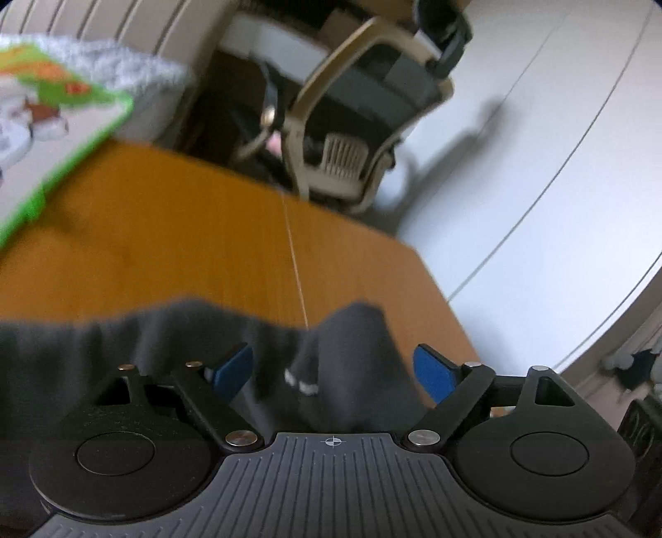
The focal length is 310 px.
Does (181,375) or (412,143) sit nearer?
(181,375)

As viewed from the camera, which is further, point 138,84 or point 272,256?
point 138,84

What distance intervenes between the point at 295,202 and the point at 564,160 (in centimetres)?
76.1

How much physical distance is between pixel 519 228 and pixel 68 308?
93.6 centimetres

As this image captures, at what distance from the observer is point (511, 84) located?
83.1 cm

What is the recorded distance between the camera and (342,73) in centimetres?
64.9

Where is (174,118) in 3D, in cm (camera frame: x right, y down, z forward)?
(-57.8, -56.9, 92.6)

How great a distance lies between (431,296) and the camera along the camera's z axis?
447mm

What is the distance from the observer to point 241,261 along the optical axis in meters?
0.277

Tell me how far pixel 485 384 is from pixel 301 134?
765mm

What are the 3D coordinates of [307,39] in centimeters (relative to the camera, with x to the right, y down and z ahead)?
(-9.7, -92.0, 96.1)

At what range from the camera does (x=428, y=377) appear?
131mm

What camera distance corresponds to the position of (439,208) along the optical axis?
1056 millimetres

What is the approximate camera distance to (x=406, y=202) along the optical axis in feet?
4.010

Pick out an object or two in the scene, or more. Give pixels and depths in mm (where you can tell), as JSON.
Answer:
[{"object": "wooden table", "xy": [166, 232], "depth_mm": 247}, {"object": "office chair", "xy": [372, 124], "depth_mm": 889}, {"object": "dark grey knit garment", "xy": [124, 344], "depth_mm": 131}, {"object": "green-edged picture book", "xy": [50, 137]}]

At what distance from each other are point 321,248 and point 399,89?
669 millimetres

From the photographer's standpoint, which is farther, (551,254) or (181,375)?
(551,254)

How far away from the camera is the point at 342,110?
2.544 ft
